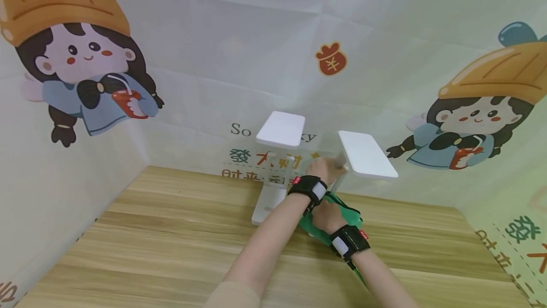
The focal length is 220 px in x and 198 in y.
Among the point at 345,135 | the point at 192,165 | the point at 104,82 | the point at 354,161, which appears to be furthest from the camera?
the point at 192,165

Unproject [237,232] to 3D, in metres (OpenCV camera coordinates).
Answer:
(-0.107, 0.218, 0.547)

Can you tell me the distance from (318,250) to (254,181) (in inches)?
11.36

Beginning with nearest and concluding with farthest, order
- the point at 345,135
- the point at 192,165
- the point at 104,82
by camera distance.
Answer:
the point at 345,135 → the point at 104,82 → the point at 192,165

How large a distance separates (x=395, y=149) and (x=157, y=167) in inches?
27.27

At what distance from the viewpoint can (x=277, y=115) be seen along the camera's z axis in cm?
44.9

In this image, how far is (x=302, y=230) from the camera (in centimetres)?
56.0

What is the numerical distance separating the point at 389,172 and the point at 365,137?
0.375ft

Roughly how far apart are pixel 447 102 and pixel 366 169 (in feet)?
0.941

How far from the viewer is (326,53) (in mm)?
399

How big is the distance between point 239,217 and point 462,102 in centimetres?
58.5

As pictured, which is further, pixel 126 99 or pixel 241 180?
pixel 241 180

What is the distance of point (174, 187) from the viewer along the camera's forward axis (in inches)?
25.04

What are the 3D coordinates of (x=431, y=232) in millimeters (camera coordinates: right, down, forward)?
(423, 247, 618)

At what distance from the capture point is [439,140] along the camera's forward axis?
53.3cm

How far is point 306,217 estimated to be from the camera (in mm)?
546

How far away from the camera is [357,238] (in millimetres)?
420

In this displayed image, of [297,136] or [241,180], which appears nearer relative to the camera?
[297,136]

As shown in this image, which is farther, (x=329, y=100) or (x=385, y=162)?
(x=329, y=100)

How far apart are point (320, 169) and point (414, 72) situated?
281 mm

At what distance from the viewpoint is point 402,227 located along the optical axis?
626 millimetres

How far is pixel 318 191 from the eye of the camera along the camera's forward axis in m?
0.415

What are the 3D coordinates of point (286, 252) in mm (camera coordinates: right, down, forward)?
(14, 253, 508)
